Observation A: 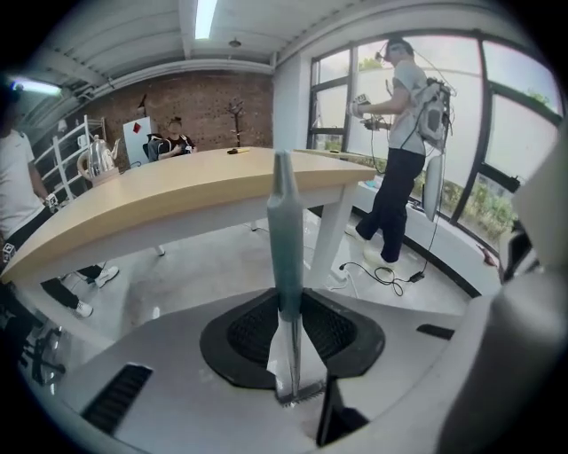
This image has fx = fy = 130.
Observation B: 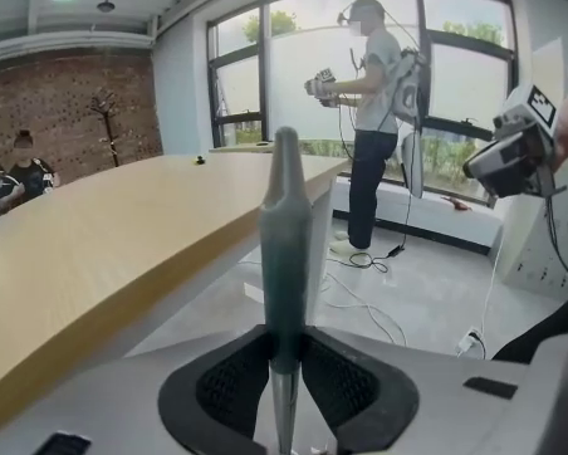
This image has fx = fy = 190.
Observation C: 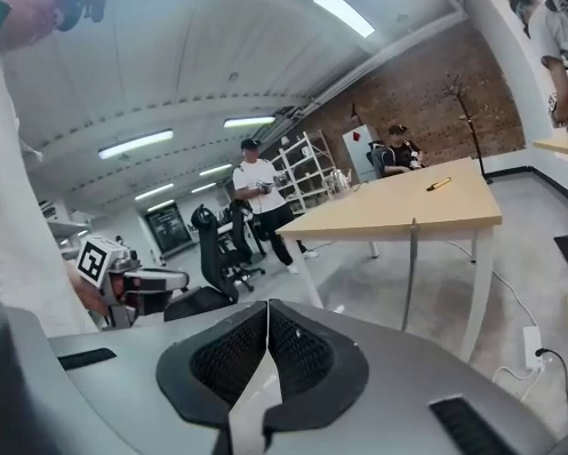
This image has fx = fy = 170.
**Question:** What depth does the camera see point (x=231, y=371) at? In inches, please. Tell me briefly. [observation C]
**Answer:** The camera sees point (x=231, y=371) at a depth of 2.7in.

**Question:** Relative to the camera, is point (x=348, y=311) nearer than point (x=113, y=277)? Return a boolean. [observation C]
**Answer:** False

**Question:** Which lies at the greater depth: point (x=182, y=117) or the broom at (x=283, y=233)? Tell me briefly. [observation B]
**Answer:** Between point (x=182, y=117) and the broom at (x=283, y=233), the object deeper in the scene is point (x=182, y=117).

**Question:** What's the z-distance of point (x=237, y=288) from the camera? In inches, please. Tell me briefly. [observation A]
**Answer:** The camera is separated from point (x=237, y=288) by 28.6in.

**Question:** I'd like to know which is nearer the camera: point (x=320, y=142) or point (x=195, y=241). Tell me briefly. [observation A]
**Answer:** Of the two, point (x=320, y=142) and point (x=195, y=241), the one nearest the camera is point (x=195, y=241).

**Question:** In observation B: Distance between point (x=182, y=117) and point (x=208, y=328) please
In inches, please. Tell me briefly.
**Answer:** Between point (x=182, y=117) and point (x=208, y=328), the distance is 110.5in.

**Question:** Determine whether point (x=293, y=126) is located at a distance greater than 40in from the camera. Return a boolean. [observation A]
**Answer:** True

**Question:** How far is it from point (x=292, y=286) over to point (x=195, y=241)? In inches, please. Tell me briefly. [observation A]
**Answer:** The vector from point (x=292, y=286) to point (x=195, y=241) has a length of 47.9in.

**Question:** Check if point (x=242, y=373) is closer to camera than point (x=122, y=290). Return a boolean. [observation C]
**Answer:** True

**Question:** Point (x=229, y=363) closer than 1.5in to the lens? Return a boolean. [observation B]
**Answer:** False

